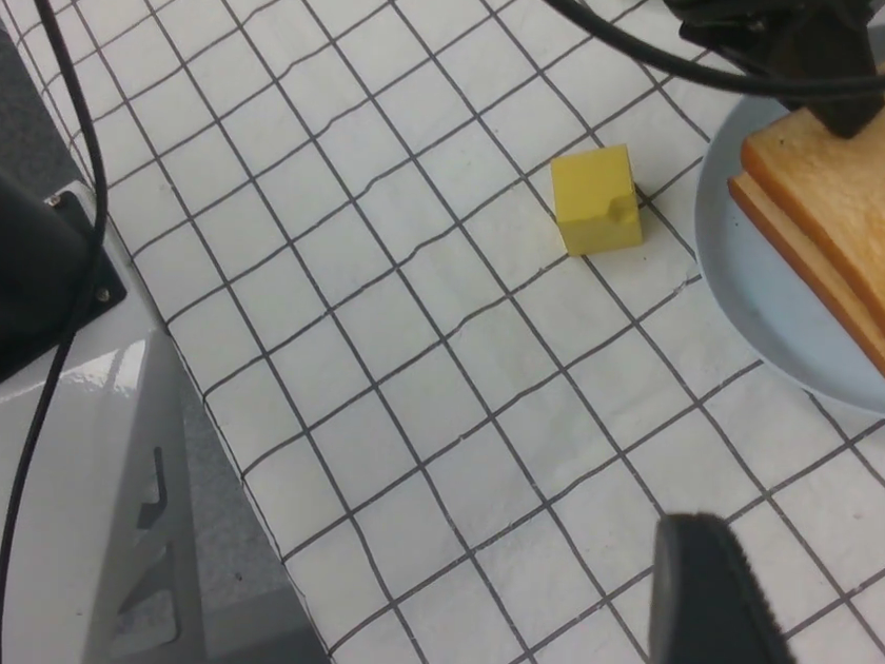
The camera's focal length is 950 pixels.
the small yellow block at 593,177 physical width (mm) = 35
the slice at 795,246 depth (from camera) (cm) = 41
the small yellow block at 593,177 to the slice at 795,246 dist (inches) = 4
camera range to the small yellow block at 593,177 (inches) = 17
